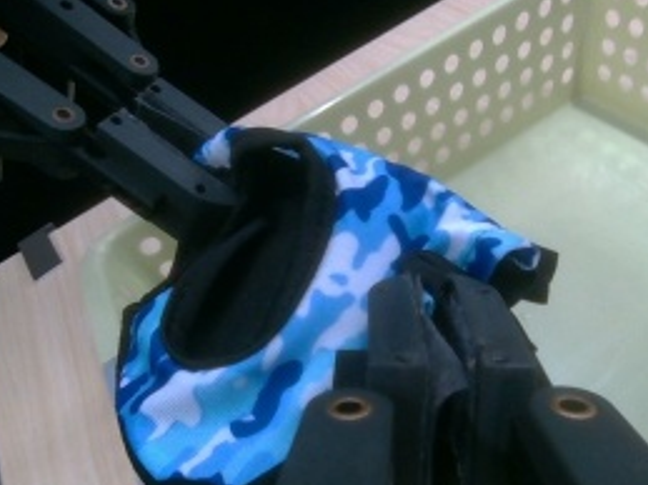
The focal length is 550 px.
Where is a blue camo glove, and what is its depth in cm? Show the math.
Pixel: (238, 331)
Edges: (118, 381), (436, 182)
Size in pixels = sqrt((436 - 118)^2 + (381 - 182)^2) = 375 px
Actual size: about 7.3 cm
Depth = focal length * actual size / size in pixels = 550 * 7.3 / 375 = 10.7 cm
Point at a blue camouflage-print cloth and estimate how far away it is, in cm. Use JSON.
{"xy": [211, 418], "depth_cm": 9.6}
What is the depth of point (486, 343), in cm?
7.6
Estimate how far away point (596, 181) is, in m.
0.29
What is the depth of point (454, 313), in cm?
8.9
